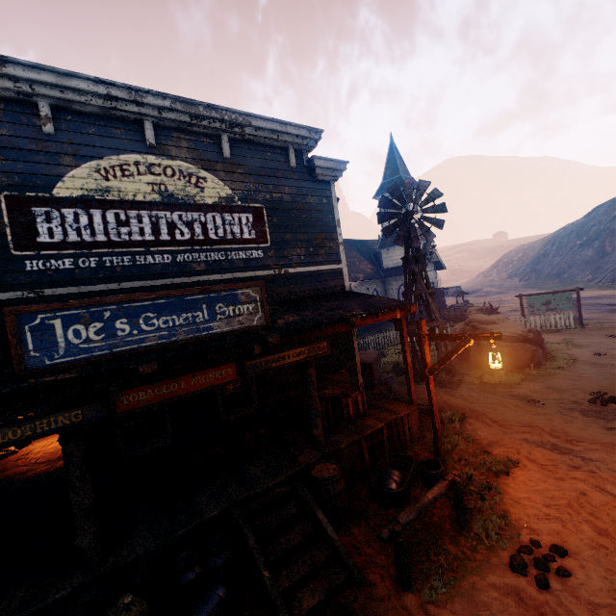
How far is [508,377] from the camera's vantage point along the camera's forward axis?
11.7m

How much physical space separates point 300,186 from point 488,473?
326 inches

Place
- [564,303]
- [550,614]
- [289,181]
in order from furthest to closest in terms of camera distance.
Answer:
[564,303], [289,181], [550,614]

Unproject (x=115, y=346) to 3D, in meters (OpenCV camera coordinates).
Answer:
(-2.74, 0.55, 4.37)

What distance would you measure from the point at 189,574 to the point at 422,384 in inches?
404

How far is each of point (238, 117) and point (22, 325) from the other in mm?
6288

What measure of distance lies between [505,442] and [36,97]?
12.2m

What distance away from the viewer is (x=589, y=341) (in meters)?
15.3

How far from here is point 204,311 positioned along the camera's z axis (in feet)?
16.7

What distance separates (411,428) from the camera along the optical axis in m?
8.05

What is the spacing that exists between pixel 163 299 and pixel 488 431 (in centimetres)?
861

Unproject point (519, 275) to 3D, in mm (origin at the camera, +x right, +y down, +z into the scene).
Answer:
(40749, -6219, 59406)

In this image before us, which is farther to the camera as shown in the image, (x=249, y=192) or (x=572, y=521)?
(x=249, y=192)

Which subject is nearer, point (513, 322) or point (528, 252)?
point (513, 322)

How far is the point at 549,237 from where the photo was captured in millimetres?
64000

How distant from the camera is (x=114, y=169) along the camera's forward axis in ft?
20.3

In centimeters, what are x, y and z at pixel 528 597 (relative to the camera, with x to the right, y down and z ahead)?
(289, 378, 403)

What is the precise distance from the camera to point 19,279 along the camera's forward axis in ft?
17.4

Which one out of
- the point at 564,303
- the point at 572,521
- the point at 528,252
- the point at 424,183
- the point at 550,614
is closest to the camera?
the point at 550,614

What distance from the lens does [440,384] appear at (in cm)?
1231

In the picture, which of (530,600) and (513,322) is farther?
(513,322)

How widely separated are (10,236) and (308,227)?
6.33 metres

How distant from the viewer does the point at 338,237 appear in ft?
30.9
